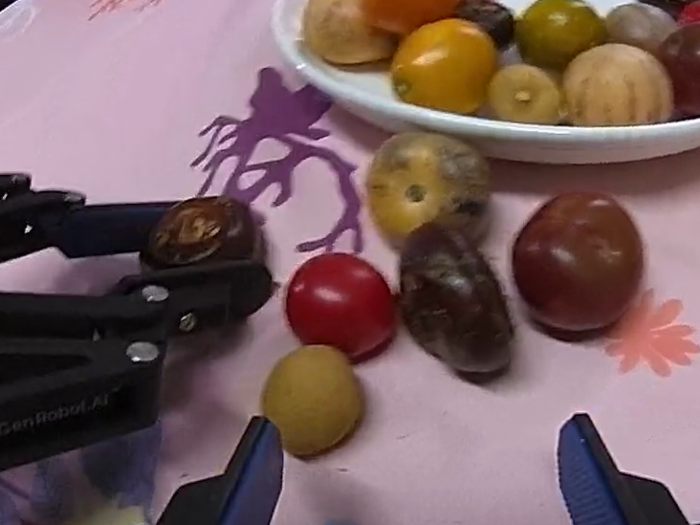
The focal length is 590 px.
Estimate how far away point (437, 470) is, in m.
0.149
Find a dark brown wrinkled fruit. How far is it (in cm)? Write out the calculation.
Location: (455, 313)
Opposite edges: (431, 223), (470, 374)
Span in the image = √((470 - 431)² + (374 - 223)²) = 156 px
Actual span ≈ 4.1 cm
Distance from the camera = focal length · actual span / span in the image = 590 · 4.1 / 156 = 15.5 cm
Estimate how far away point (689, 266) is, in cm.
18.4
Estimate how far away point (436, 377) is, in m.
0.166
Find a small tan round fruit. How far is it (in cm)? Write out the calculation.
Location: (312, 395)
Opposite edges: (284, 355), (341, 441)
Span in the image = √((341 - 284)² + (441 - 355)²) = 103 px
Actual span ≈ 2.6 cm
Distance from the camera = focal length · actual span / span in the image = 590 · 2.6 / 103 = 14.9 cm
